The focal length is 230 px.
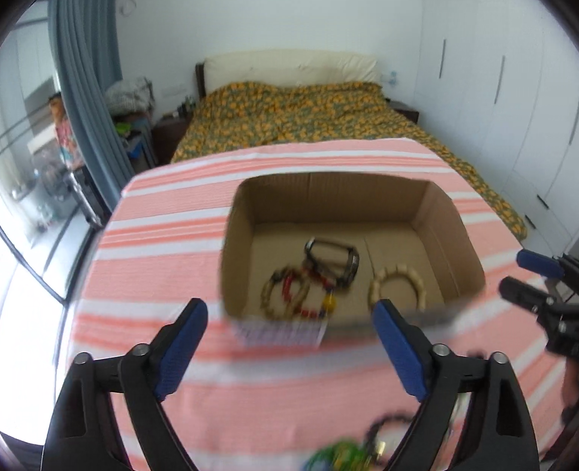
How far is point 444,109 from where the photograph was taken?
176.0 centimetres

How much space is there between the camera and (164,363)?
0.212ft

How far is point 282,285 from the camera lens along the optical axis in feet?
0.982

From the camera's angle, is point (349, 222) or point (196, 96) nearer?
point (349, 222)

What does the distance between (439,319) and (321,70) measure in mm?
2245

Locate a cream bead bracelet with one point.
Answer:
(399, 287)

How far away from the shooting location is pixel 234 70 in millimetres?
1648

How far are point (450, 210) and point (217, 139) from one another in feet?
4.631

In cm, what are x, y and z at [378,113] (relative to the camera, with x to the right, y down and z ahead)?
(77.5, -107.2, 172.8)

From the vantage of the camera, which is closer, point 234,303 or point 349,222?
point 234,303

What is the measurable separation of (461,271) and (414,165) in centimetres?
37.7

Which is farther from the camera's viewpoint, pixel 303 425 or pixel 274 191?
pixel 274 191

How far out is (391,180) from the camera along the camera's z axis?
1.033 feet

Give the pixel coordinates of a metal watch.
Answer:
(331, 259)

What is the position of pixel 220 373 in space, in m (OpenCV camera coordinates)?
(-0.078, 0.155, 0.221)

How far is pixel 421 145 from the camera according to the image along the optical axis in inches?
24.77

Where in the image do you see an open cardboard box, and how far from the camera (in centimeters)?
[457, 234], 25.8 centimeters

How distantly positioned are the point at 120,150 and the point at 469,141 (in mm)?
3022

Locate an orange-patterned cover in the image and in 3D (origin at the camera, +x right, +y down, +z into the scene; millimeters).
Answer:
(299, 113), at (77, -940, 1626)

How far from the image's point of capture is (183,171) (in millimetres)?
520

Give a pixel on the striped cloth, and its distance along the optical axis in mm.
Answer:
(160,230), 378 mm

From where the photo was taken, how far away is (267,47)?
164.6 centimetres
